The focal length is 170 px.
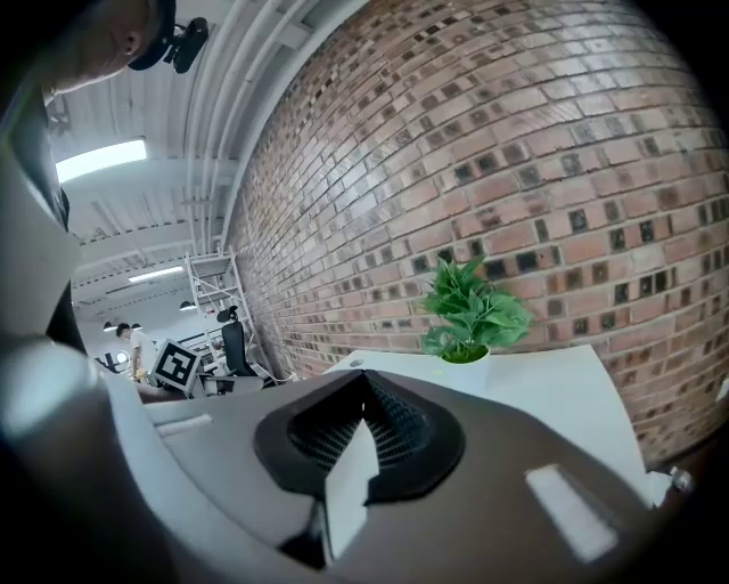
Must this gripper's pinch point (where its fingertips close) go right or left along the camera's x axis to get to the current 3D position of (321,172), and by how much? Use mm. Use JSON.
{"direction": "left", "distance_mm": 176}

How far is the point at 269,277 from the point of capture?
1253 mm

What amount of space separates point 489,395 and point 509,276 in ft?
0.881

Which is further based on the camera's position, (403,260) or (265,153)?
(265,153)

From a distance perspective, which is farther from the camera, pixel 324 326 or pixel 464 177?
pixel 324 326

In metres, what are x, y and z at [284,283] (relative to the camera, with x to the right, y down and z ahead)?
(-0.539, -0.028, 1.083)

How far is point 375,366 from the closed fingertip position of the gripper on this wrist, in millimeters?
511

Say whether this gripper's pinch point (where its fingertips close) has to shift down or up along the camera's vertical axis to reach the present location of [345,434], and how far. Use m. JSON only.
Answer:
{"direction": "down", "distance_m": 0.034}

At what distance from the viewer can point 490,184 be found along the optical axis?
1.022 feet

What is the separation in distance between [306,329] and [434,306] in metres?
0.881

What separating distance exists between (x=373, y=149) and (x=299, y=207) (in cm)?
48.2

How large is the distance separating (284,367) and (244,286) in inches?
45.15

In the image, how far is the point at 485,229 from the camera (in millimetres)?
348

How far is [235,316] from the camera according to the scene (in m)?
1.533

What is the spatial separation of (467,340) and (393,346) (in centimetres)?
34.7

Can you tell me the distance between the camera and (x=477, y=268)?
0.380 m

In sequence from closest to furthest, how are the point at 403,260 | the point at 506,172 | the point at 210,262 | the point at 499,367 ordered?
the point at 506,172, the point at 499,367, the point at 403,260, the point at 210,262

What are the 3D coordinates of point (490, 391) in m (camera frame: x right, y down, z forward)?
(0.265, 0.221, 0.286)

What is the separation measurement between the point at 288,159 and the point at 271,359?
2.087m

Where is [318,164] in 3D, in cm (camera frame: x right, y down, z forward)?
(-20.2, -52.9, 63.9)

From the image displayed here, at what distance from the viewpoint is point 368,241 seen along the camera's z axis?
57.4 centimetres

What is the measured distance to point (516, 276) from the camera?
0.325m

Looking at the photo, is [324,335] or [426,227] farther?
[324,335]

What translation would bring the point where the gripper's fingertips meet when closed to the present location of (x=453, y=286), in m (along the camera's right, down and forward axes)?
(0.180, -0.055, 0.209)

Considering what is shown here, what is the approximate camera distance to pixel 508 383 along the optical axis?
0.917 feet

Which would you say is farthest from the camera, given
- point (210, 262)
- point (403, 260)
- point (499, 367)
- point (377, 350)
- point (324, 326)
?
point (210, 262)

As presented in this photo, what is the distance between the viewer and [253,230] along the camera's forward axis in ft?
4.276
